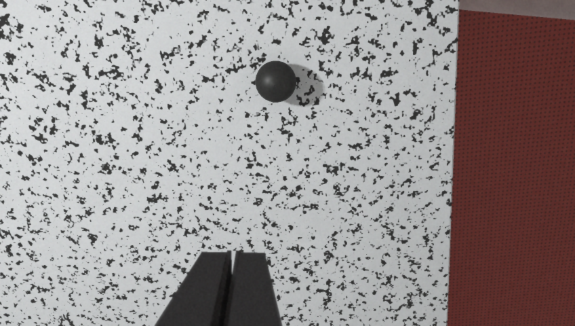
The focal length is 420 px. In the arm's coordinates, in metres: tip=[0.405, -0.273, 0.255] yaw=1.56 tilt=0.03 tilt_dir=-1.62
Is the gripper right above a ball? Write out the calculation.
Ball: pixel (275, 81)
Going straight down, the gripper lands at: (276, 70)
Offset right in the image ≈ 0.000 m
Offset up in the image ≈ -0.009 m
Image right, in the arm's axes = (cos(yaw), sin(yaw)) = (cos(1.56), sin(1.56)) = (0.011, 1.000)
Image up, in the arm's axes = (-sin(yaw), cos(yaw)) = (-1.000, 0.011)
Move = offset right × image right + offset up × image up = 0.000 × (0.011, 1.000) + (-0.009) × (-1.000, 0.011) = (0.009, 0.000) m
New position = tip + move = (0.405, -0.273) + (0.009, 0.000) = (0.414, -0.273) m
Distance to move = √(0.009² + 0.000²) = 0.009 m
Lined up (within 0.02 m)? 0.009 < 0.02, so yes
